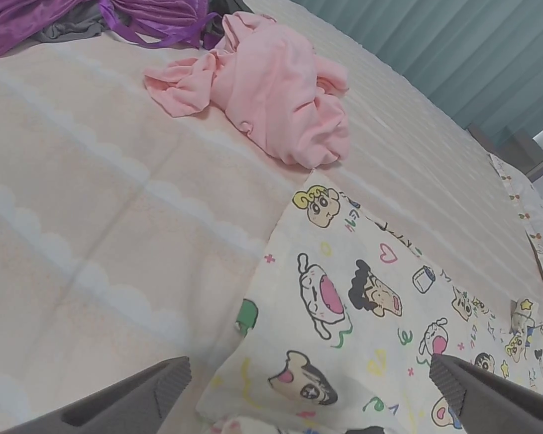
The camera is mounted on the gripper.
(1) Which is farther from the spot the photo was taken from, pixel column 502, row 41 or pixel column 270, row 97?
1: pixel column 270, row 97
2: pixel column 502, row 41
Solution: 2
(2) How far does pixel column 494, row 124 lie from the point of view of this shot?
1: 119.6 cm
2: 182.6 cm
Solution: 1
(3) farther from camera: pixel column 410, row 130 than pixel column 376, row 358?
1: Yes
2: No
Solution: 1
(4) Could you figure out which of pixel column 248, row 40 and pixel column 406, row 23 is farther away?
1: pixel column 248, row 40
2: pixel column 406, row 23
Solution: 2
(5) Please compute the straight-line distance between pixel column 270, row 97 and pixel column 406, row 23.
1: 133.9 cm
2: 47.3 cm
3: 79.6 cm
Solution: 1
